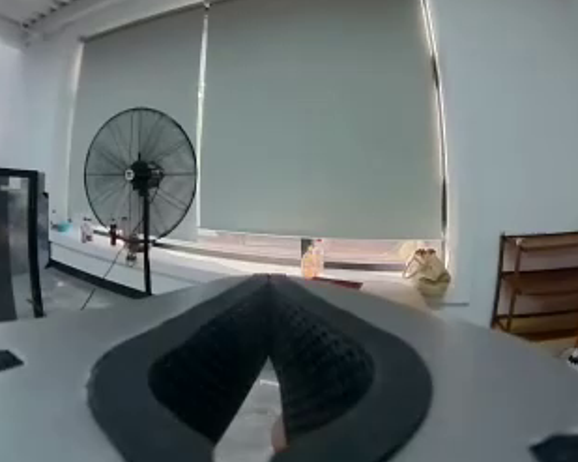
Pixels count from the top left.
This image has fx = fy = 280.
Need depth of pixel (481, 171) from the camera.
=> 1.43 metres.
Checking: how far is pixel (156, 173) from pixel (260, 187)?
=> 0.72 metres.
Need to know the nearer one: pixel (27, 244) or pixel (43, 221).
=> Pixel (27, 244).
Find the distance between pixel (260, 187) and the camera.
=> 1.96 metres.
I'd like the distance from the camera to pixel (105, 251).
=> 2.26 metres.
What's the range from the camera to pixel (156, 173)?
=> 1.53 metres.
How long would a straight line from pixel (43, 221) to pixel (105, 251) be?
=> 0.95 metres.
